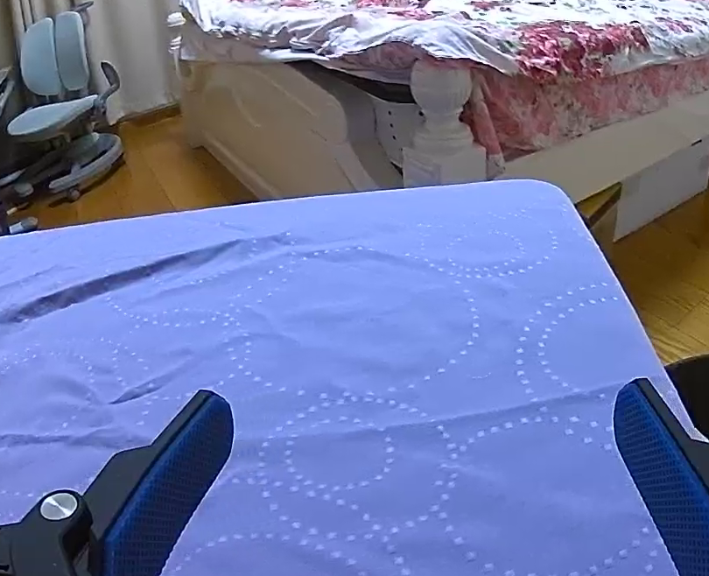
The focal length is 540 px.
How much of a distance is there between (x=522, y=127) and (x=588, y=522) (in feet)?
2.604

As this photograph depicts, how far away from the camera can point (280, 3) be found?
1.430 metres

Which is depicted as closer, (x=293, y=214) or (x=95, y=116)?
(x=293, y=214)

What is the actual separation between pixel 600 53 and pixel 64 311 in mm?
990

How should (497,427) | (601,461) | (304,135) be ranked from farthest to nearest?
(304,135)
(497,427)
(601,461)

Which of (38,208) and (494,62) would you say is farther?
(38,208)

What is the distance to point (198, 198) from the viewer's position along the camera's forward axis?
1.950m

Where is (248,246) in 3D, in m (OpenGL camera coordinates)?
(-0.088, 0.033, -0.437)

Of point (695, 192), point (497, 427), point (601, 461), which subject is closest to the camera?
point (601, 461)

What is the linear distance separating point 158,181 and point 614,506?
2.226m

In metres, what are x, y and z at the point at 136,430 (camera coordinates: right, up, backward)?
(-0.130, -0.084, -0.292)

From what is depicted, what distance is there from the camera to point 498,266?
1.212 feet

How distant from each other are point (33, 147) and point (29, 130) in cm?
58.4

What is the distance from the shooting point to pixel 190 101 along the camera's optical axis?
2194 mm

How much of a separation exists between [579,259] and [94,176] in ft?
7.673

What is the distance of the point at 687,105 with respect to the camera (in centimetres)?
120.6

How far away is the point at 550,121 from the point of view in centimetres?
93.1

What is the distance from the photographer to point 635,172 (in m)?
1.199

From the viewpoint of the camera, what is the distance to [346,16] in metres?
0.944

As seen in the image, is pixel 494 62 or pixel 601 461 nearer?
pixel 601 461

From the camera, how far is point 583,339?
0.297 m

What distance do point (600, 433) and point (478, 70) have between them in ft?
2.156

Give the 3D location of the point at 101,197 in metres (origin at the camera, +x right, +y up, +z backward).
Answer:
(-1.082, 0.363, -2.085)
